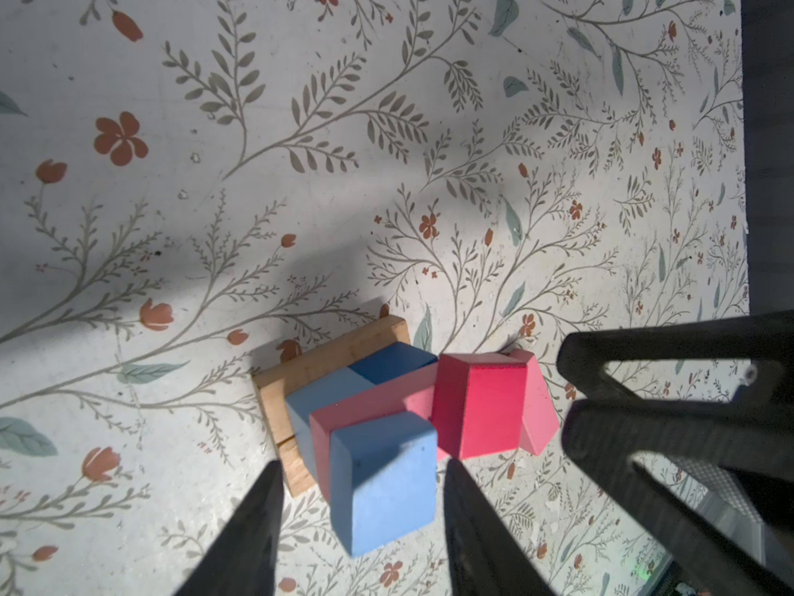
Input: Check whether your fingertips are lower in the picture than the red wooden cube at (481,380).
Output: yes
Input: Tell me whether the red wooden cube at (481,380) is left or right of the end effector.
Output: right
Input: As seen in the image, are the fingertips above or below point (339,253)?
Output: below
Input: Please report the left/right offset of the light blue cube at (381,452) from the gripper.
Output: right 0.6 cm
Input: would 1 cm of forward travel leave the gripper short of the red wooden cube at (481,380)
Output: yes
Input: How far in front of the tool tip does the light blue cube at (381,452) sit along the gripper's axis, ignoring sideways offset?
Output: 0.9 cm
